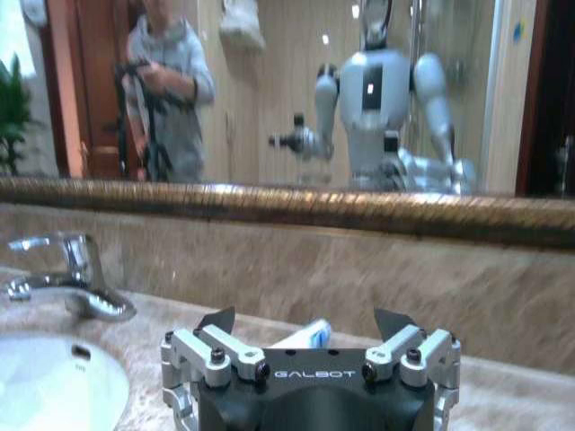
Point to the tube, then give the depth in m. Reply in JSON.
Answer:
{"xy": [304, 335], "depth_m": 0.401}

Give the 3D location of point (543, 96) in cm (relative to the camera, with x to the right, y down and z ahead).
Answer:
(110.2, -41.0, 129.3)

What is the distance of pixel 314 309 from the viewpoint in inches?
18.89

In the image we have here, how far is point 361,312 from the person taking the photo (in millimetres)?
457

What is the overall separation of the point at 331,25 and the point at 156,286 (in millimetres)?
2759

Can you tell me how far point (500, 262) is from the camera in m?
0.392

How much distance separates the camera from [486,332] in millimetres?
408

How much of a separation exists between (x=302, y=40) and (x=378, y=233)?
9.156 feet

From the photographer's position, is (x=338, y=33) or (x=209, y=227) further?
(x=338, y=33)

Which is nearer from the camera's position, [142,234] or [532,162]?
[142,234]

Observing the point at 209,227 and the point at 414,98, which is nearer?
the point at 209,227

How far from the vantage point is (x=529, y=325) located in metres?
0.393

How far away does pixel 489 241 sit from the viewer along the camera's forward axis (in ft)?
1.288

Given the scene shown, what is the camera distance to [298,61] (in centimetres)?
290.9

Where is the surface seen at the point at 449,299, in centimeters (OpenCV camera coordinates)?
(22.4, 8.3, 41.7)

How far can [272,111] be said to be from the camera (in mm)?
3014

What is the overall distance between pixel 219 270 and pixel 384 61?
981 mm

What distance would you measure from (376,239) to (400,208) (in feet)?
0.161
